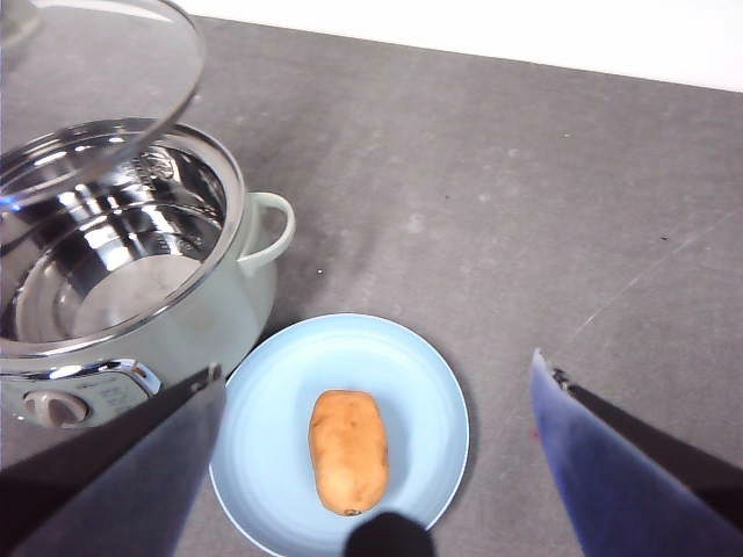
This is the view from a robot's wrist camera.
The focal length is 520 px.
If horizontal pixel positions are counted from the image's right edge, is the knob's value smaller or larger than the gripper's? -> larger
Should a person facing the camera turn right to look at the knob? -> yes
